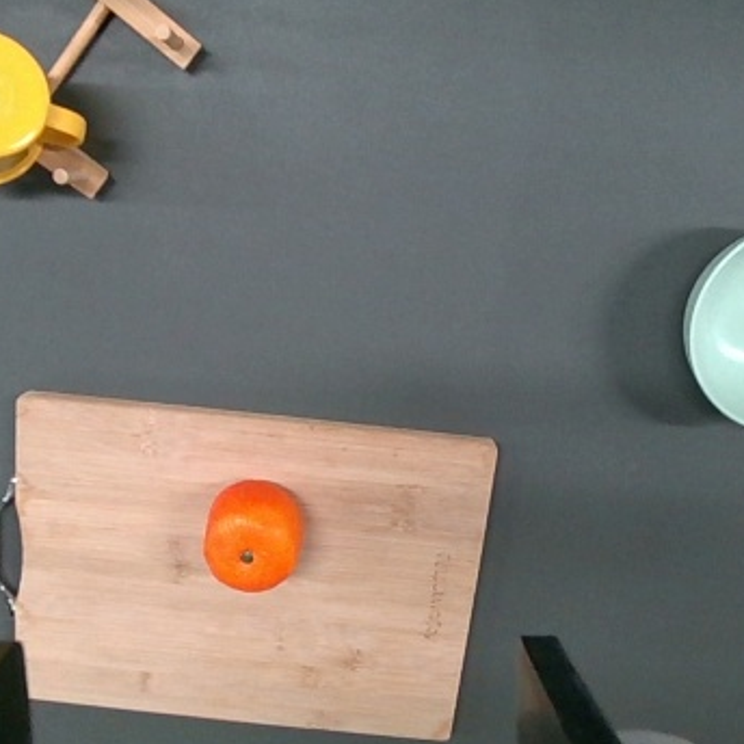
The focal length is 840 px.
The lateral move that lines the hand up with the orange is 3.8 cm to the left.
The z-distance from the camera to the orange is 53.3 cm.
